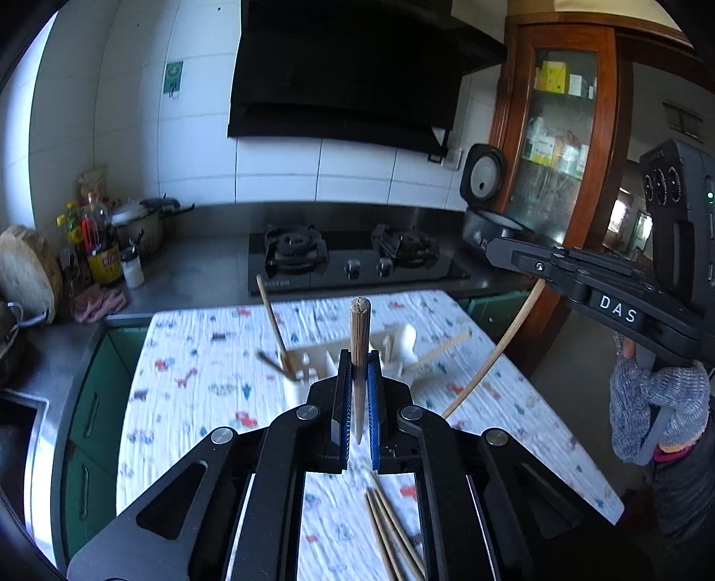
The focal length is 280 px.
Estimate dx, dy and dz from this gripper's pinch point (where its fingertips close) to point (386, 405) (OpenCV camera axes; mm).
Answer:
(9, 3, -46)

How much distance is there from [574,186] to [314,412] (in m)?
1.288

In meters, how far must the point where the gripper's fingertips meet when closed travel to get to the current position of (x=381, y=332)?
0.263

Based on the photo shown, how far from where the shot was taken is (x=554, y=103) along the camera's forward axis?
0.807m

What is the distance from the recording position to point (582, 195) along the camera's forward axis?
778mm

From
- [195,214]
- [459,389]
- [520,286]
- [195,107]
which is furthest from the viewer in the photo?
[520,286]

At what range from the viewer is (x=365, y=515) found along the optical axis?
269mm

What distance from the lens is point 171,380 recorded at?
1.292ft

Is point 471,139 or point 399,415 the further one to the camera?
point 471,139

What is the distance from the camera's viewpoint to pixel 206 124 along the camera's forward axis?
759 mm

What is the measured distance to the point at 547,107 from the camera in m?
0.849

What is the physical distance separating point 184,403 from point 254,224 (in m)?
0.804

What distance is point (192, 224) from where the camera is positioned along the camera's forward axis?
36.11 inches

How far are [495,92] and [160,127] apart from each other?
152.6cm

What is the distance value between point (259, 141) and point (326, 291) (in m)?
0.636

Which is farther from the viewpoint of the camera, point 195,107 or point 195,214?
point 195,214

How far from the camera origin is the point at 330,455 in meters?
0.064

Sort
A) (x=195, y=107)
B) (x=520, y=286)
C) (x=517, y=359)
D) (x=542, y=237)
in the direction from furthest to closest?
(x=517, y=359), (x=542, y=237), (x=520, y=286), (x=195, y=107)

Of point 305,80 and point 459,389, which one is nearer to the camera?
point 459,389

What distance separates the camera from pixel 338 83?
0.767 metres

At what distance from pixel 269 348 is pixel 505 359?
52.0 centimetres

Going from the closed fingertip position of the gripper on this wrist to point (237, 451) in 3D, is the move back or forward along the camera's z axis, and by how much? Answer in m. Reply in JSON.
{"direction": "back", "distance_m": 0.070}

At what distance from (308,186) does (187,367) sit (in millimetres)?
837

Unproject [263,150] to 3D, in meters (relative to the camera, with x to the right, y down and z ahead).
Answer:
(-0.364, -0.522, 0.900)

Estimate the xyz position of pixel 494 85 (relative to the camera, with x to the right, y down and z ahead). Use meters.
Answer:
(0.678, -1.036, 0.992)

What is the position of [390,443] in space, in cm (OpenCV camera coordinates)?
(0.8, 4.3, 6.9)

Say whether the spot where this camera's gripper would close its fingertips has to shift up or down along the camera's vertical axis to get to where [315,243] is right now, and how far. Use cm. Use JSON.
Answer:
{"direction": "up", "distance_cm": 18.2}
